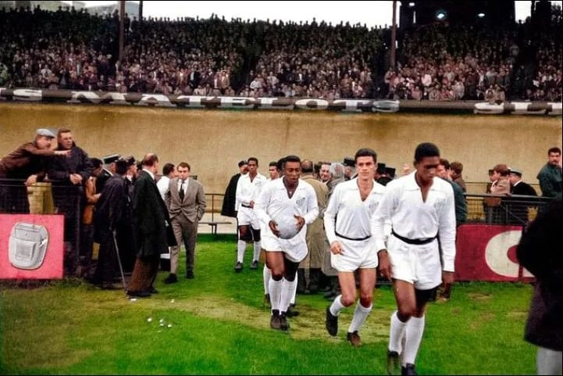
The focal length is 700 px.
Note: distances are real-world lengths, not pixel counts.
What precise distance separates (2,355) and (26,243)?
418 cm

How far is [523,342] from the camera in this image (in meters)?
7.71

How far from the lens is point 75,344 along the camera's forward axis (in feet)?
22.5

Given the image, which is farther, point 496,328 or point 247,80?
point 247,80

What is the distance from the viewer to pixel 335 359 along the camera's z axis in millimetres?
6715

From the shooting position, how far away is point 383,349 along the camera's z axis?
7.26 metres

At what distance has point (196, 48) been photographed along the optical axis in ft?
82.6

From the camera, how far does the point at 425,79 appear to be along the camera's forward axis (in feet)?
73.0

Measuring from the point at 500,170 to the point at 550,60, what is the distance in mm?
13574

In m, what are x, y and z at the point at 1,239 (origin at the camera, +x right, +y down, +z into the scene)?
(-4.15, 0.76, 10.39)

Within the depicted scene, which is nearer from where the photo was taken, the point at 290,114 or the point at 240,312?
the point at 240,312

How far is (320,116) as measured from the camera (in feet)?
72.2

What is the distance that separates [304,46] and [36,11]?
9.71 m

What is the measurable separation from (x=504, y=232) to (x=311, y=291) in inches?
136

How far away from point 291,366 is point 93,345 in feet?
6.54

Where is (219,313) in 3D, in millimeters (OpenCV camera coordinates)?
(-805, 1630, 9141)

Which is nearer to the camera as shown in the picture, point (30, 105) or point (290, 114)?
point (30, 105)

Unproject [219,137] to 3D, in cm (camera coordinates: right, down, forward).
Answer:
(-194, -157, 2208)

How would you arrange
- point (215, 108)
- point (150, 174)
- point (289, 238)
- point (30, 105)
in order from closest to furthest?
1. point (289, 238)
2. point (150, 174)
3. point (30, 105)
4. point (215, 108)

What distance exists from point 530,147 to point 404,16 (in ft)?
37.5

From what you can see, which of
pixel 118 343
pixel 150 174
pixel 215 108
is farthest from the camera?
pixel 215 108

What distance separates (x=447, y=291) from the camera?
1045 cm

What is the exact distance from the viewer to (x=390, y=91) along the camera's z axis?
22.4 metres
